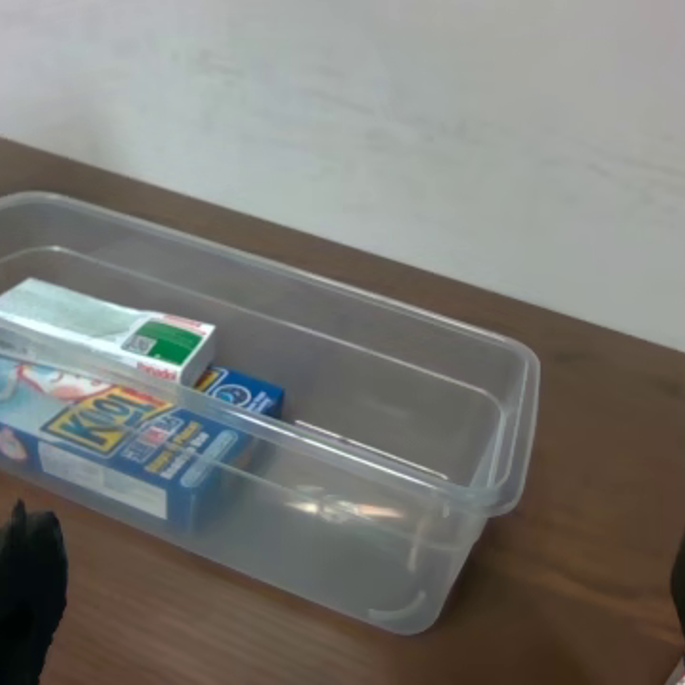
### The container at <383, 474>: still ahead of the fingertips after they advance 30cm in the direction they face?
no

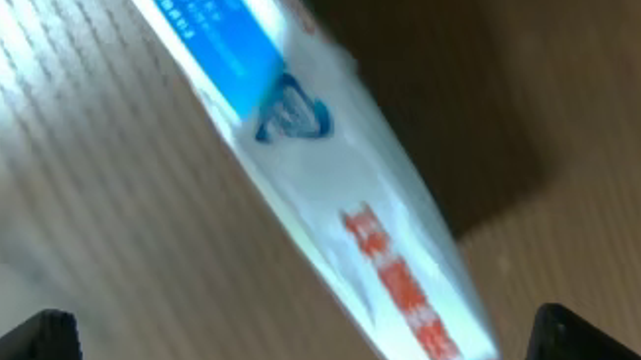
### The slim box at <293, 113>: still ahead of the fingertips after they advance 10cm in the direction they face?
no

